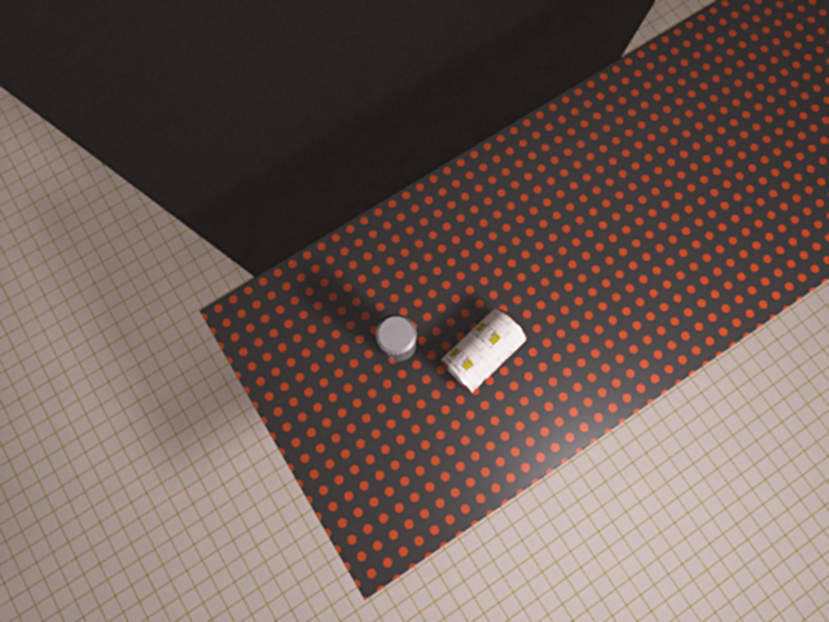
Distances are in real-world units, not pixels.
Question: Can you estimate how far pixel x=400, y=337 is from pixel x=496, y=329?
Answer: approx. 6 in

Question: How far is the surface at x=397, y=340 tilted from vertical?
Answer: approx. 90 degrees

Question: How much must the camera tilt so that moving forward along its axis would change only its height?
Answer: approx. 10 degrees

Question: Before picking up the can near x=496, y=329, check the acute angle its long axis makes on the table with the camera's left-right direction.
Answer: approx. 43 degrees

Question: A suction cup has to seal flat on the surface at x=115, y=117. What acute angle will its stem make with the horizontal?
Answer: approx. 0 degrees

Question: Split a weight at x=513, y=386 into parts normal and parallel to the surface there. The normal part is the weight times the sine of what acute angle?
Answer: approx. 90 degrees

